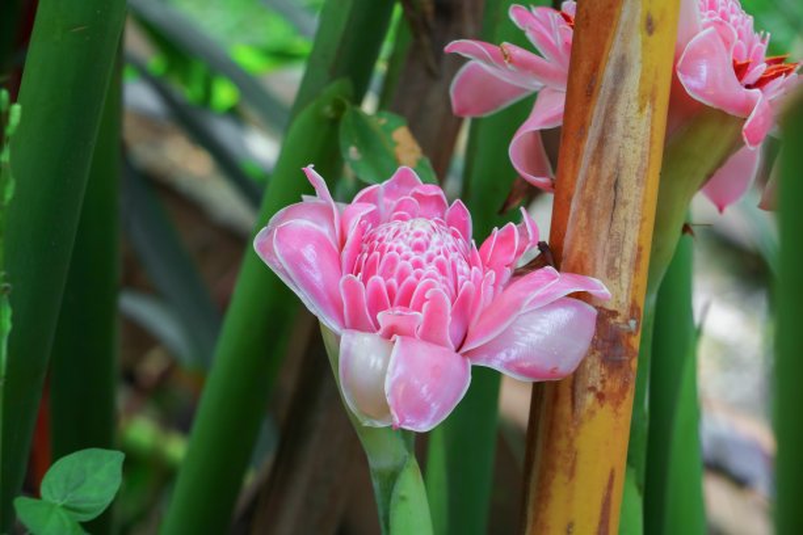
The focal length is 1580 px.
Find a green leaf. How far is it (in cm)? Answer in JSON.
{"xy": [381, 146], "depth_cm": 78.8}
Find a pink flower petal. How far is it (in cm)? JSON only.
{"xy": [528, 300], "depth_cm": 57.5}
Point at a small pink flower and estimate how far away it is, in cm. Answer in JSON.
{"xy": [423, 297], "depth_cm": 58.8}
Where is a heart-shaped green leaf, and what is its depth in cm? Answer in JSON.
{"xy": [84, 481], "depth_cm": 63.5}
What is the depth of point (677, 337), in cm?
83.2
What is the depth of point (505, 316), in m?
0.58
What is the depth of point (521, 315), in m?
0.59
